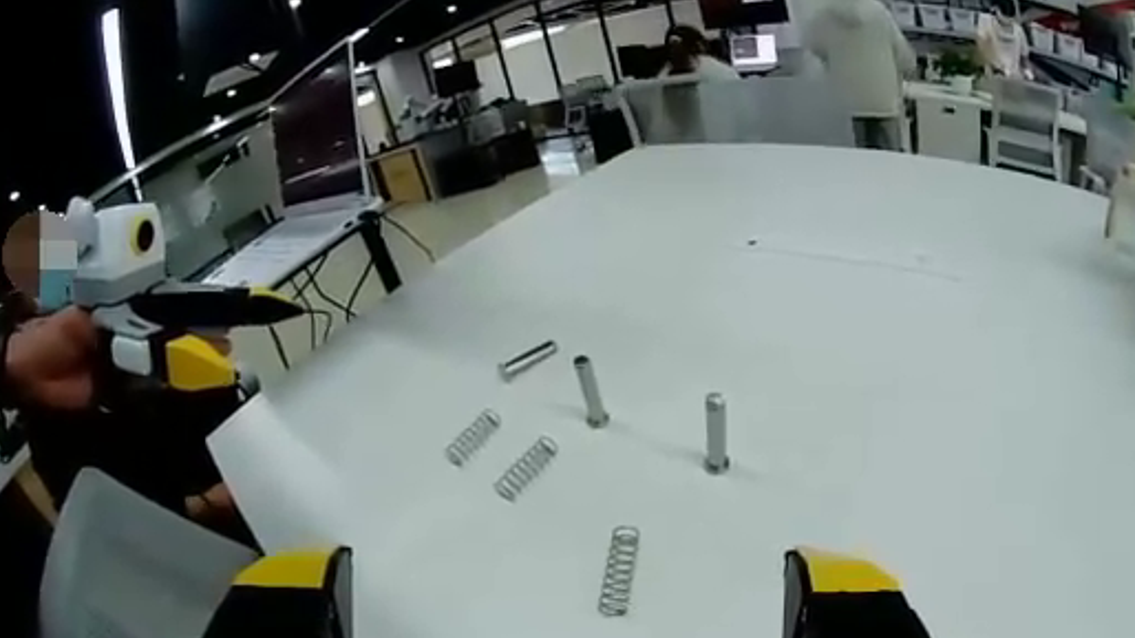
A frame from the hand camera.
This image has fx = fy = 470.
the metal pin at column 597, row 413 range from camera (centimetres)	34.5
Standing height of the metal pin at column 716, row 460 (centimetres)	5.8
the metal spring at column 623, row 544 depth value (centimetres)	25.9
